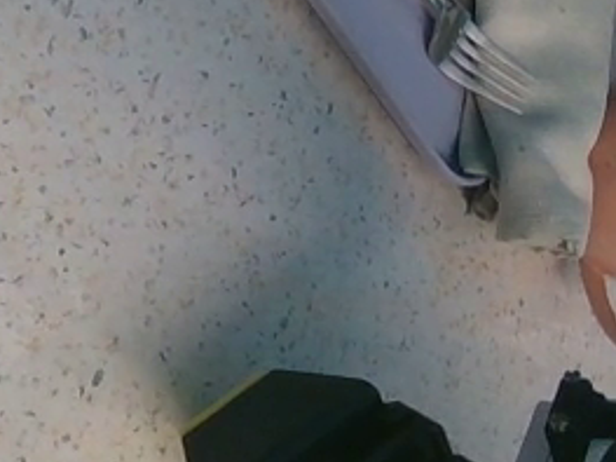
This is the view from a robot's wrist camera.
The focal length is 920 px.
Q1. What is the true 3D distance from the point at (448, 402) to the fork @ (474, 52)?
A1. 15.5 centimeters

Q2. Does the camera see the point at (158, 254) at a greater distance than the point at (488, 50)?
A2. No

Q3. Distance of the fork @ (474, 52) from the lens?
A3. 41.1 centimeters

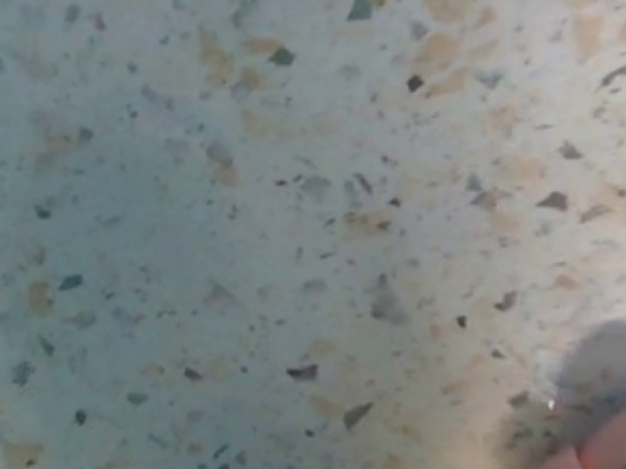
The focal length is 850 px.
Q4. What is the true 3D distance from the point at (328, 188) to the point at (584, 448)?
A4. 3.8 centimeters

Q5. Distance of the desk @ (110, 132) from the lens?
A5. 8.5 centimeters

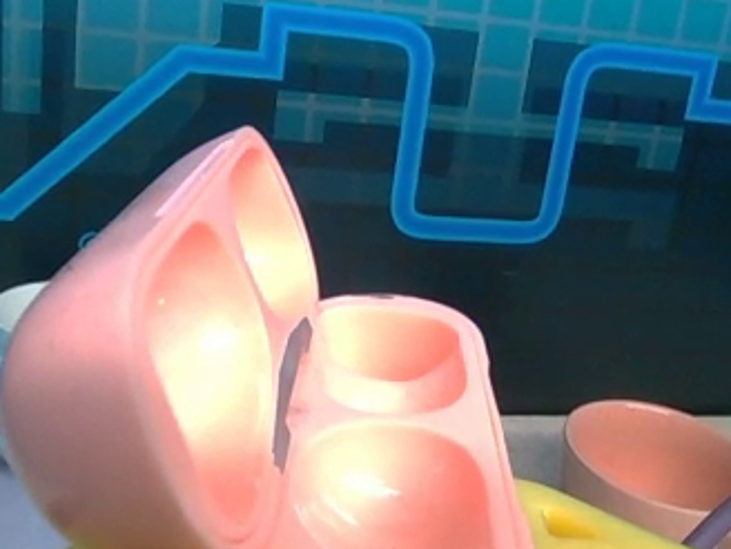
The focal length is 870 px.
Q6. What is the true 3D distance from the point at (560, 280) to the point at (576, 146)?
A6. 10.5 centimeters

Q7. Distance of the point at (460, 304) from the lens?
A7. 65.8 centimeters

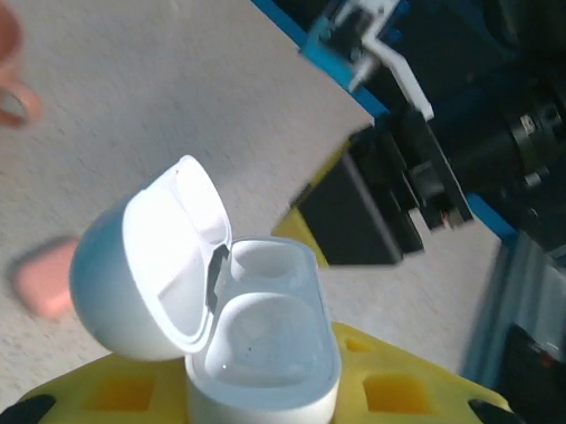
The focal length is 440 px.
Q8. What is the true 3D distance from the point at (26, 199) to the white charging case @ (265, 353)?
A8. 34.3 centimeters

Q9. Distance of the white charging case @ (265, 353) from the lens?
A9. 6.6 centimeters

